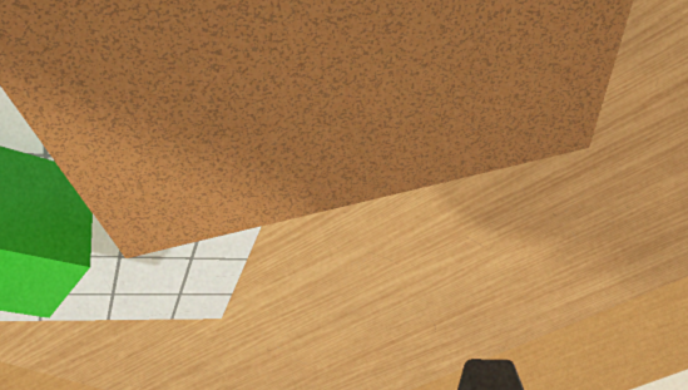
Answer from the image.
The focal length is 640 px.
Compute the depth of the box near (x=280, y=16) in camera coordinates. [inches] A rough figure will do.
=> approx. 7 inches
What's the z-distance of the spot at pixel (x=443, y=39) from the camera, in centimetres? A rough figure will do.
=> approx. 19 centimetres
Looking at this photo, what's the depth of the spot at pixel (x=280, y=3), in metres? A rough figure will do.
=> approx. 0.17 metres
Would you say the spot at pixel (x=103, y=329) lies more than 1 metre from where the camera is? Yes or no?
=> no
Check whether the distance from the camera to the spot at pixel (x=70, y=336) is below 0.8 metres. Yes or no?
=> yes
